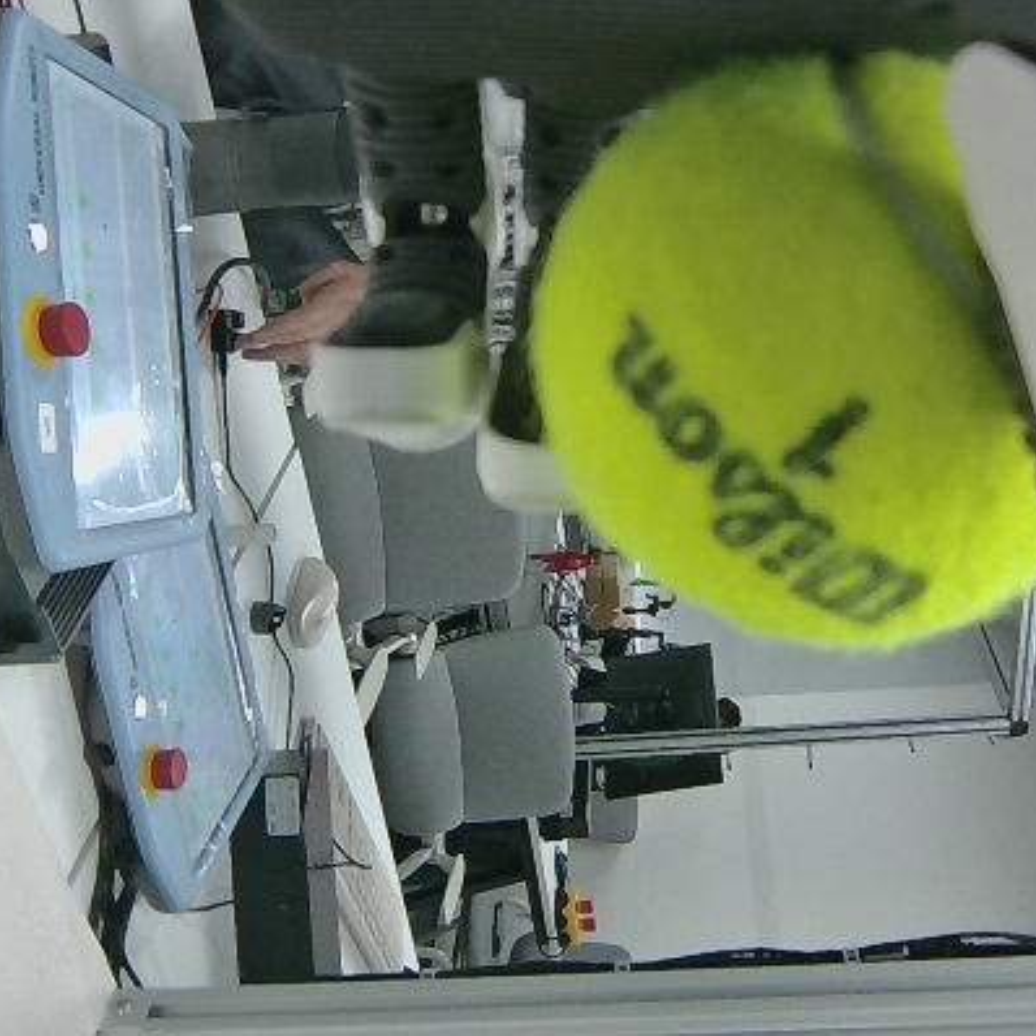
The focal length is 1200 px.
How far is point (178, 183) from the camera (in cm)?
83.1
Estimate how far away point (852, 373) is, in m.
0.09
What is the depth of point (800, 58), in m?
0.10
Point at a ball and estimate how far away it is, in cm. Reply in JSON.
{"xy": [792, 344], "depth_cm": 9.5}
